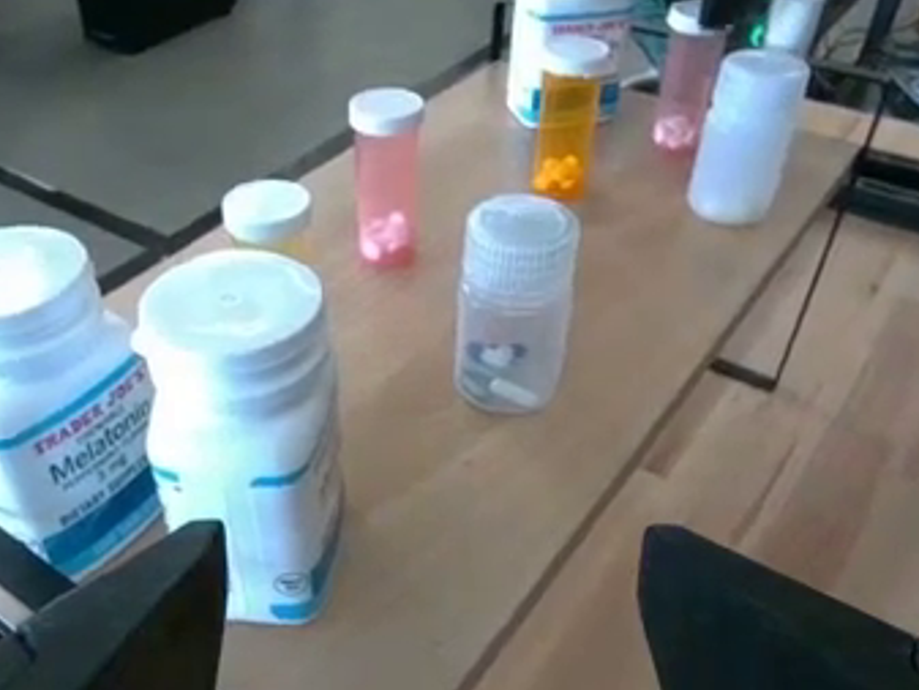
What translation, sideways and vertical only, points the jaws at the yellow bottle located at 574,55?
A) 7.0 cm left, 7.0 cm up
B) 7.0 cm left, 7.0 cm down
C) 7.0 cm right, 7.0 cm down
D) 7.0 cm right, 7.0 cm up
D
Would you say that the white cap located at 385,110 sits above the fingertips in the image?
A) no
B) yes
B
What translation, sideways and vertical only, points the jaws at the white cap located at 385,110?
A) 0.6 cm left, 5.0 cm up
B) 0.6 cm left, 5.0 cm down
A
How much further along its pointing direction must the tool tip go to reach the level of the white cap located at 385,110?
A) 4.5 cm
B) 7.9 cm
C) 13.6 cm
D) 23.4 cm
D
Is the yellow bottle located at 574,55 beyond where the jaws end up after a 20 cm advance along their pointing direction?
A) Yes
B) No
A
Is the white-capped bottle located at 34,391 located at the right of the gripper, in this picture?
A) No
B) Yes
A
